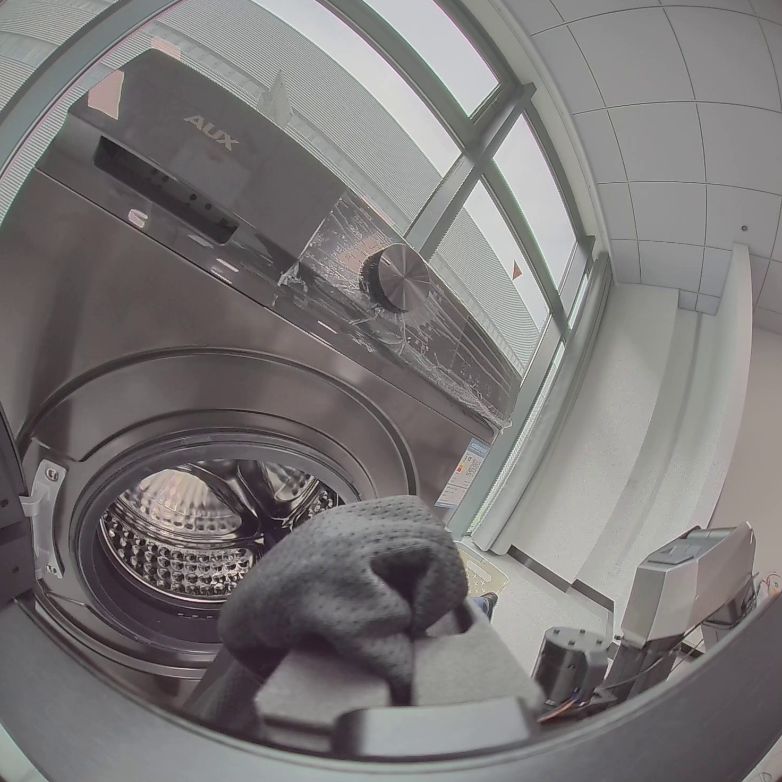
Give me the range from the camera to the cloth at (366, 574). Around 8.0 cm.
How wide is the knob at (394, 276) from the gripper's point of view? Around 6.0 cm.
What's the range from the camera to the knob at (394, 276)? Around 22.1 cm.
